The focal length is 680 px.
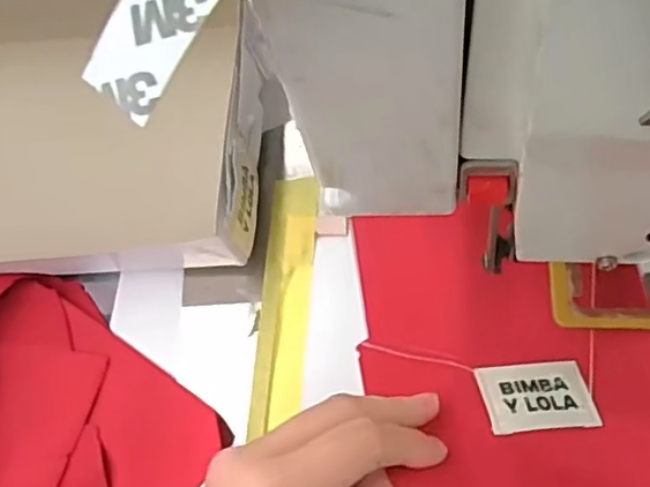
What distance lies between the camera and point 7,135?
1.347ft

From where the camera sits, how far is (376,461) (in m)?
0.239

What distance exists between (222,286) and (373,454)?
0.145 m

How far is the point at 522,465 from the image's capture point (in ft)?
0.885

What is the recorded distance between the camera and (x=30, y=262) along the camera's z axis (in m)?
0.370

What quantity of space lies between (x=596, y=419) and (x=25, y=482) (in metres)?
0.251

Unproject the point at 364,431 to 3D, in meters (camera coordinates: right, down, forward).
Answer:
(0.015, 0.066, 0.241)

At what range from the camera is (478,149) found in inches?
7.69

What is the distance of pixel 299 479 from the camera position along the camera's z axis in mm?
227

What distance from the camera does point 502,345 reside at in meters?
0.312

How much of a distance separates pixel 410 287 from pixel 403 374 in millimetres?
47

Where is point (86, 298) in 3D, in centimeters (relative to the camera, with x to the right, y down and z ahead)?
(-12.0, 2.8, 36.5)

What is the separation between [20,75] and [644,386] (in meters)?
0.387

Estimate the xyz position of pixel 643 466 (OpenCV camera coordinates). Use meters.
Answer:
(0.135, 0.094, 0.274)

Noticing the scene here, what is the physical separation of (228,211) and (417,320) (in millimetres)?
103

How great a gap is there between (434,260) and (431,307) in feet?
0.084

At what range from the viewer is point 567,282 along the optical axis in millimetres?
306

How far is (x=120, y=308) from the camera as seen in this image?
361 millimetres
